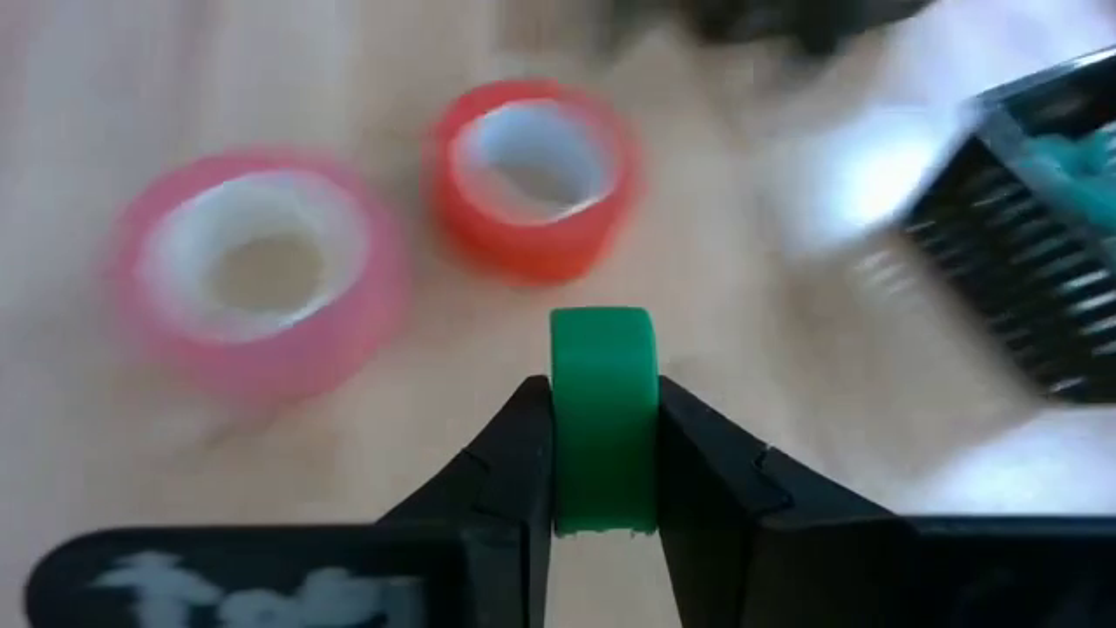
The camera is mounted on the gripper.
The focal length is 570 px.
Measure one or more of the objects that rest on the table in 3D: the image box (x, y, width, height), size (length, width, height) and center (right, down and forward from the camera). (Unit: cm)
pink tape roll: [112, 150, 294, 253]; [6.2, 6.0, 2.5]; [-7.2, -0.9, 14.4] cm
red tape roll: [434, 80, 208, 203]; [6.0, 5.8, 2.5]; [-0.9, -3.9, 17.5] cm

